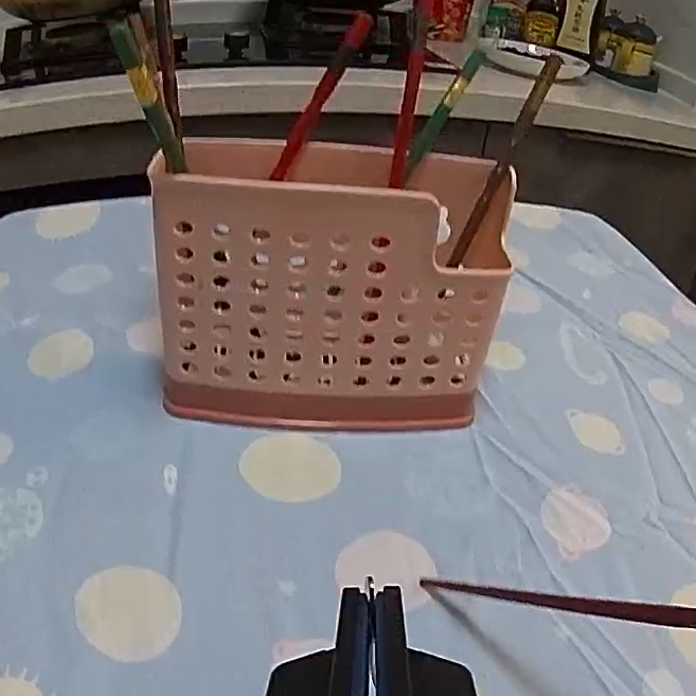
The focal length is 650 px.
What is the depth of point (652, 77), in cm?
107.8
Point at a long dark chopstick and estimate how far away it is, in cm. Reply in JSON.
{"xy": [360, 22], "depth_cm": 29.0}
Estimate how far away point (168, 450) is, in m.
0.346
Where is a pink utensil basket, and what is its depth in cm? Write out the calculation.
Pixel: (307, 300)
Edges: (157, 279), (504, 293)
Size in pixels = sqrt((504 - 157)^2 + (293 - 279)^2) = 347 px
Physical size: about 17.9 cm
Distance = focal length * physical size / size in pixels = 650 * 17.9 / 347 = 33.5 cm
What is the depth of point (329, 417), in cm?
37.2
